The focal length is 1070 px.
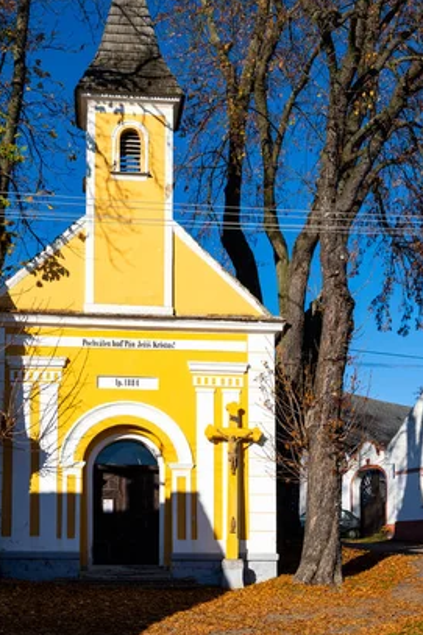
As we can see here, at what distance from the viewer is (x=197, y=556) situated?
21.2 metres

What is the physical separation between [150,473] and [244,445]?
209 centimetres

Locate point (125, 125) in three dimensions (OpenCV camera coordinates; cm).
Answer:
(-184, -411, 2326)

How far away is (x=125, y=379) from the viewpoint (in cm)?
2182

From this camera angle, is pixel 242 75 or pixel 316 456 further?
pixel 242 75

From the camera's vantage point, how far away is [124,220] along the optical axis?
2258 cm

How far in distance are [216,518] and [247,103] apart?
976cm

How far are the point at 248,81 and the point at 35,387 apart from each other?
9278mm

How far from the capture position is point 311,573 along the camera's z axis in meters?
19.7

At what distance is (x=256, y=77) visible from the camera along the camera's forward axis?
25.7 metres

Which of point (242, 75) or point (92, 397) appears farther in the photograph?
point (242, 75)

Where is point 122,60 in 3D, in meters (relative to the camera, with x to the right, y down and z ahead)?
(-1.96, -5.67, 23.97)

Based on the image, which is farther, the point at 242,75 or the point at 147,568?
the point at 242,75

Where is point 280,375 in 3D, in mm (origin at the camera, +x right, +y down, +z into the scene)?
(1472, 1238, 22944)

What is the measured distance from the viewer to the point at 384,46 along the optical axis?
2235cm

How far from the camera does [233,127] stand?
24447 mm

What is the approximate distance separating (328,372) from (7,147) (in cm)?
725

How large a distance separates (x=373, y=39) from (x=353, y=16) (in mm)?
936

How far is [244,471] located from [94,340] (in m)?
4.05

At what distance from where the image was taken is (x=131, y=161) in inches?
915

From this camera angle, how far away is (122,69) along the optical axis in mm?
23797
